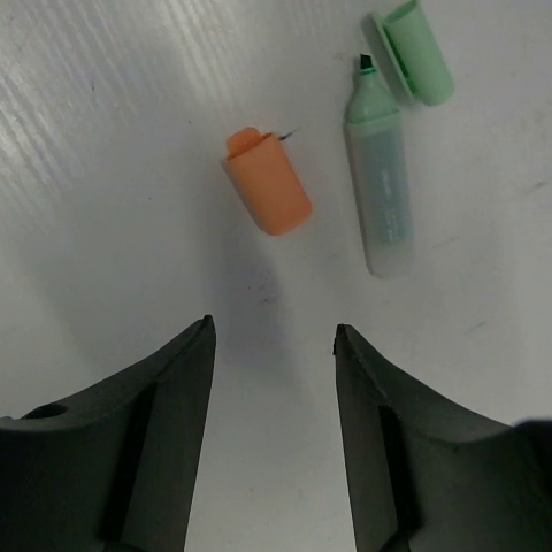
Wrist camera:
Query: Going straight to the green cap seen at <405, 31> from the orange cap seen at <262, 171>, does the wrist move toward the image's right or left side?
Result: Right.
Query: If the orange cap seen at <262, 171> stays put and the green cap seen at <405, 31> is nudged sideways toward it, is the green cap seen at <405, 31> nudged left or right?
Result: Left.
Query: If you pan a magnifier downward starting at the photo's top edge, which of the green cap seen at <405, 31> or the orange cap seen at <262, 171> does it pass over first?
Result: The green cap.
